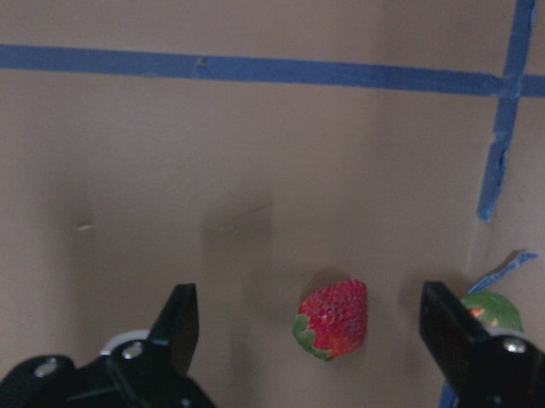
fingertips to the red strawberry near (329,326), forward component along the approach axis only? Around 0.007m forward.
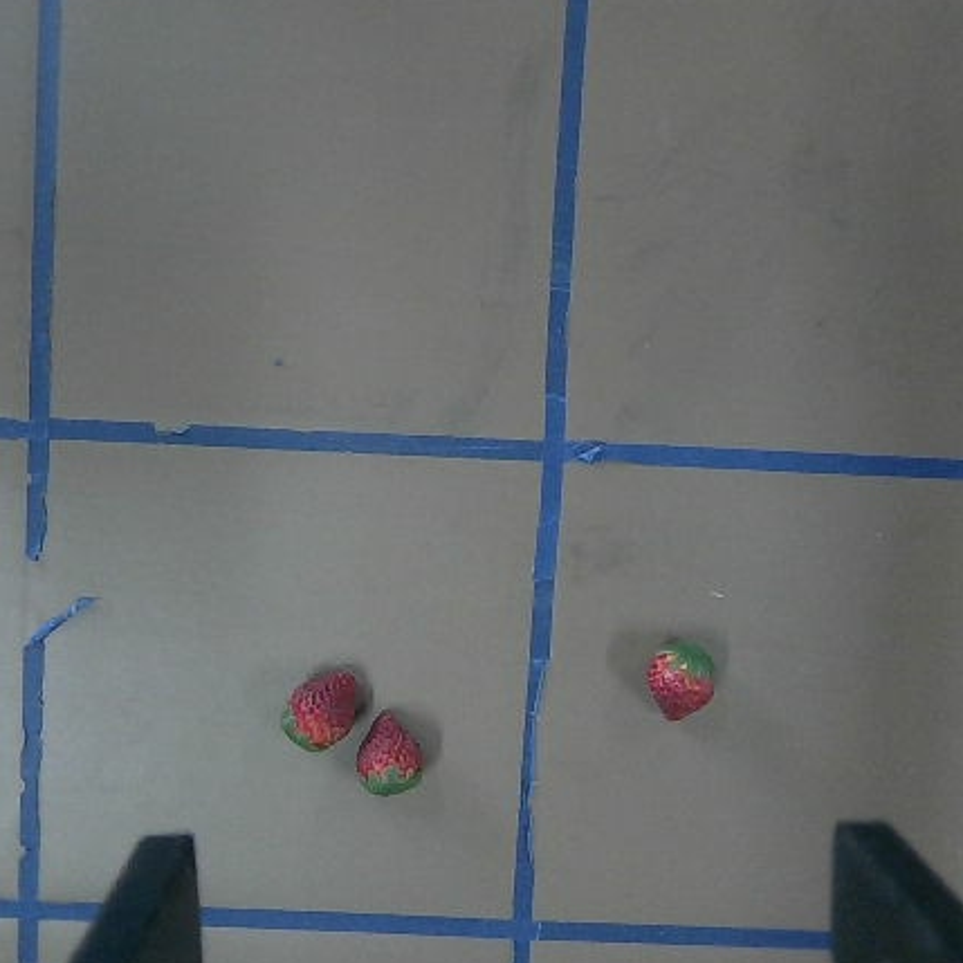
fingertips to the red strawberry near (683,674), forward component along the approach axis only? Around 0.315m forward.
